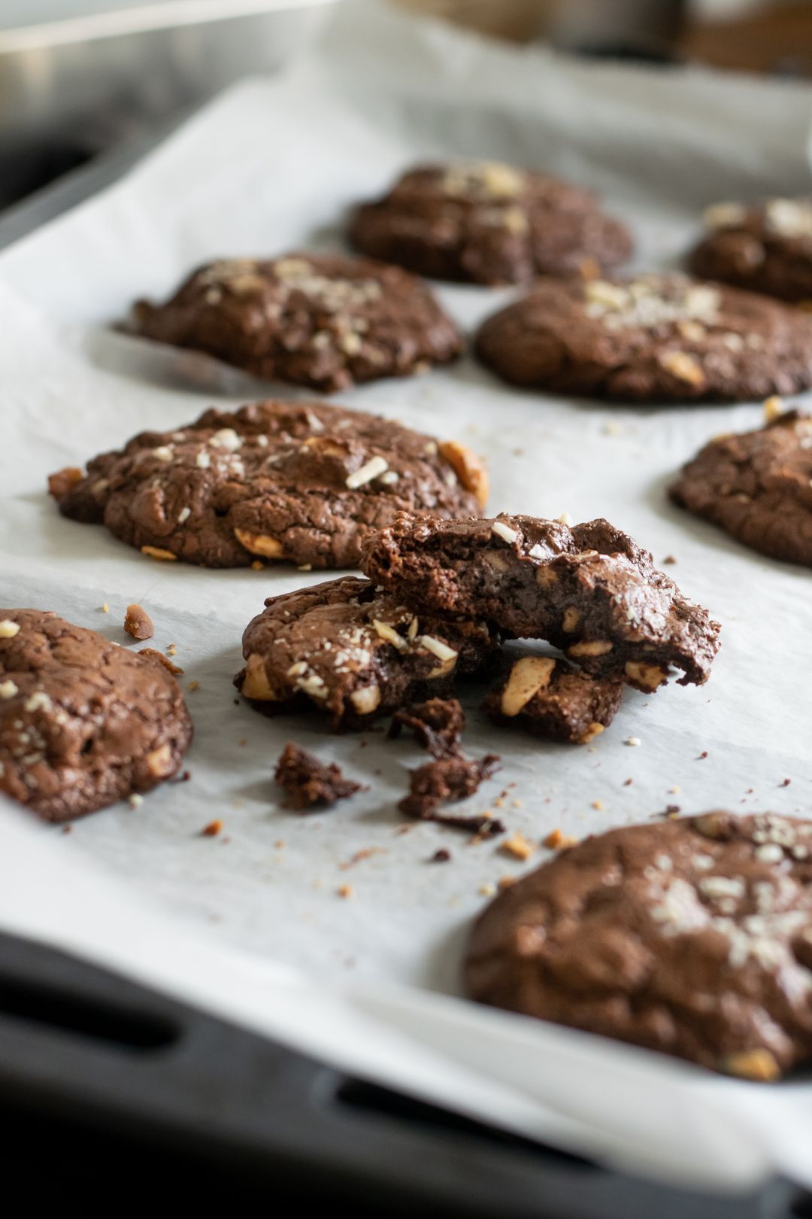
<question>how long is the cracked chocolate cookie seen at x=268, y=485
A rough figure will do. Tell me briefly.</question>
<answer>Best guess, 8 centimetres.</answer>
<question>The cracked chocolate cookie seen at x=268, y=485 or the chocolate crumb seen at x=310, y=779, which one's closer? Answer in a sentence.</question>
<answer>The chocolate crumb is closer.</answer>
